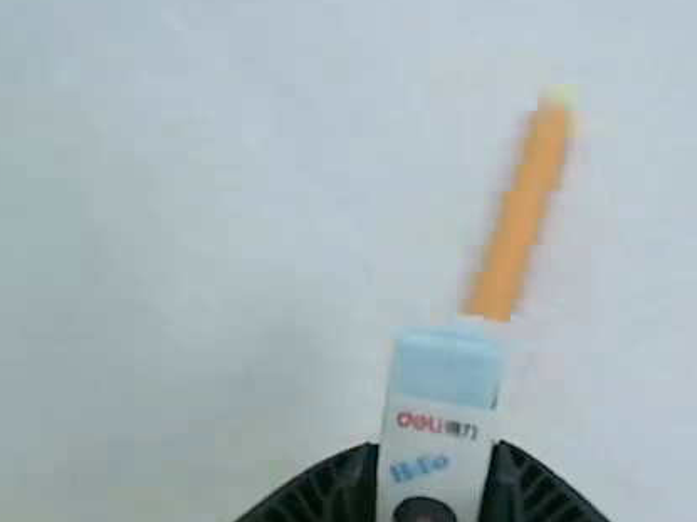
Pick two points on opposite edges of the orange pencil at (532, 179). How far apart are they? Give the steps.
Physical span ≈ 6.1 cm
Edge pixels: (485, 320), (563, 89)
Span in pixels = √((563 - 485)² + (320 - 89)²) = 244 px
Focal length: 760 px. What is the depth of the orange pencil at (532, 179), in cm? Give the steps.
Depth = focal length × physical span / span in pixels = 760 × 6.1 / 244 = 19.0 cm
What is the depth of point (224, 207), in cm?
20.3
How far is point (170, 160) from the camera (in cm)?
20.3
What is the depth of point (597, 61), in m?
0.189
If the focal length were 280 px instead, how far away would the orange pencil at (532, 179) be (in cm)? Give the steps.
Depth = focal length × physical span / span in pixels = 280 × 6.1 / 244 = 7.0 cm
